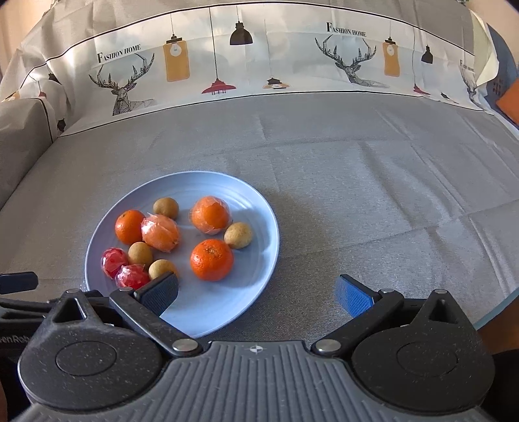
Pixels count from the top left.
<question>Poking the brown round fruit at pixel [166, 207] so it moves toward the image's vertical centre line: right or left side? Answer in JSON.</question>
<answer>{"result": "left"}</answer>
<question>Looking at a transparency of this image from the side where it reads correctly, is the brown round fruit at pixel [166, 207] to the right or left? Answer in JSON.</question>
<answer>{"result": "left"}</answer>
